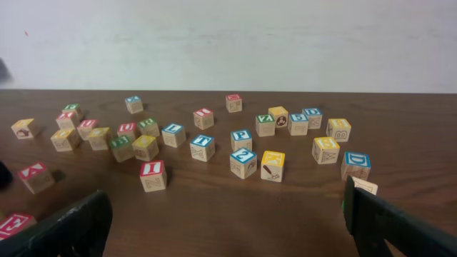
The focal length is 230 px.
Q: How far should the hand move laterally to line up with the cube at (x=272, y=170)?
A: Right 0.064 m
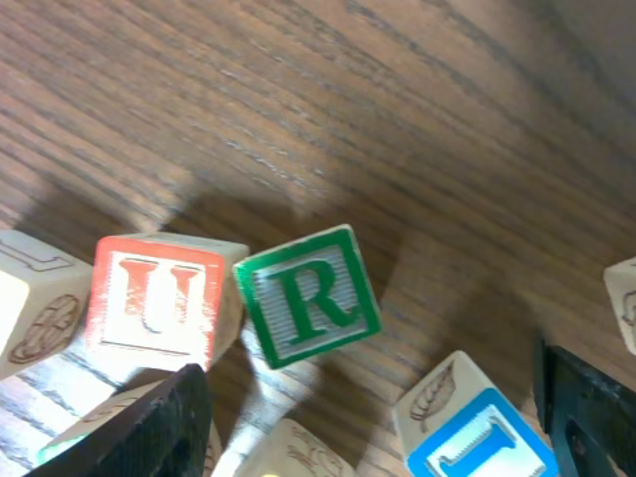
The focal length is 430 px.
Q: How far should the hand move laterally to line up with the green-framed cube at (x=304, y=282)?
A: Left 0.014 m
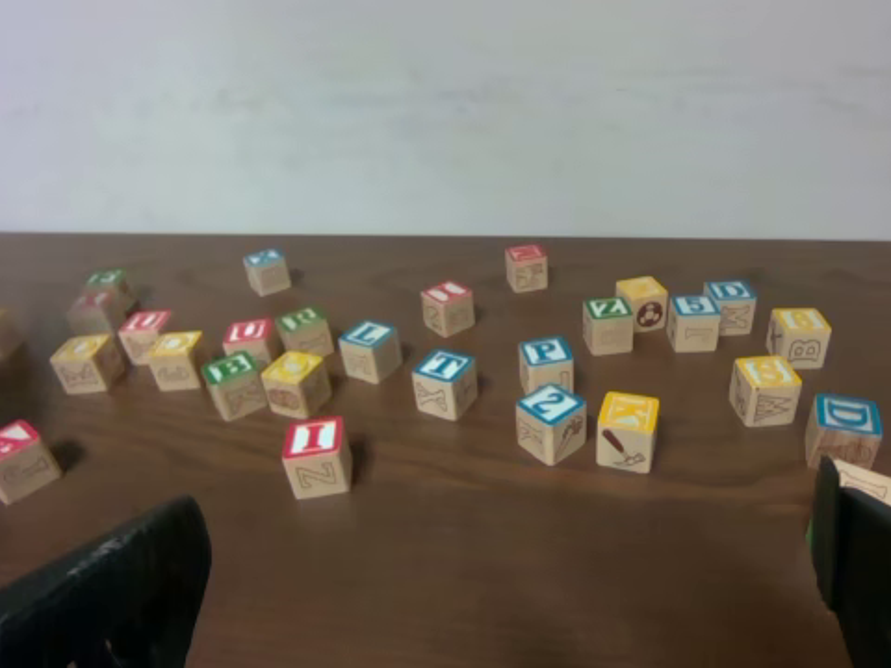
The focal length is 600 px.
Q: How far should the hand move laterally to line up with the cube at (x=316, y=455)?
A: Left 0.101 m
